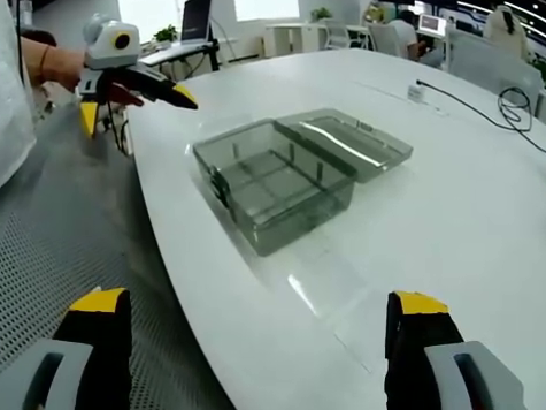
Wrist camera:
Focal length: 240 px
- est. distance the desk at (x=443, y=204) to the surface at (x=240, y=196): 246 millimetres.
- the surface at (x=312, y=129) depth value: 333 millimetres.
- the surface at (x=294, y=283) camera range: 197 millimetres.
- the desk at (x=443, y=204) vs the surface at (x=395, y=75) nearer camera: The desk at (x=443, y=204).
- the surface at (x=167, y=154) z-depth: 369 millimetres.
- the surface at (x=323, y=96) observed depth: 510 millimetres.
